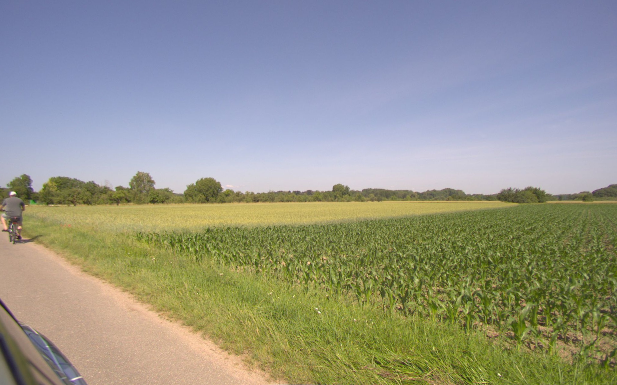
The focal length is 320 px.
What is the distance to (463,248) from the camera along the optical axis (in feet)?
37.5

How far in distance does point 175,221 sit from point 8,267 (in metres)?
12.6

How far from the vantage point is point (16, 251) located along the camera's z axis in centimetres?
946

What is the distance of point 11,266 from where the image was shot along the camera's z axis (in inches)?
281

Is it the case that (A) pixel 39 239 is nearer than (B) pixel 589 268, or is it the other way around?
(B) pixel 589 268

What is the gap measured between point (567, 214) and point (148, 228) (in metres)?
42.2

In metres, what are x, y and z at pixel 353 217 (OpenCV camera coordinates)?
(4.77, 2.45, 30.53)

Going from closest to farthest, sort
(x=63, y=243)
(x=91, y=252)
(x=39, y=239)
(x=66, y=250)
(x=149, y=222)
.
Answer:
(x=91, y=252) < (x=66, y=250) < (x=63, y=243) < (x=39, y=239) < (x=149, y=222)

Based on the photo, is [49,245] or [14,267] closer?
[14,267]

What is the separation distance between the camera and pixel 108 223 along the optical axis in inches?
705

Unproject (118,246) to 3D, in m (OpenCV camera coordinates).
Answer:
(-5.01, 1.46, 8.68)

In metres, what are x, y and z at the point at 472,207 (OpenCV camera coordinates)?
(37.13, 3.38, 70.62)

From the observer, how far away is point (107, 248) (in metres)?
8.47

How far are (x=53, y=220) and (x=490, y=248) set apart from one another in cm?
2388

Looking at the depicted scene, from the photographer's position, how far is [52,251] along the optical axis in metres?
9.26

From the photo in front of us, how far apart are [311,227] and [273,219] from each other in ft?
16.5

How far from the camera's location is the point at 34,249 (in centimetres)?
1005

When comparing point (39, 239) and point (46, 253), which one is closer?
point (46, 253)

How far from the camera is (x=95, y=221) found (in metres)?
18.4

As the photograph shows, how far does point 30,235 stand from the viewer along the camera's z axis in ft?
44.8

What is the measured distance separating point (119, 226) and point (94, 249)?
8.84 m

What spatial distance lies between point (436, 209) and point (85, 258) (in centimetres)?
5434

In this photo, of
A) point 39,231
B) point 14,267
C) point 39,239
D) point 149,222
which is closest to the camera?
point 14,267
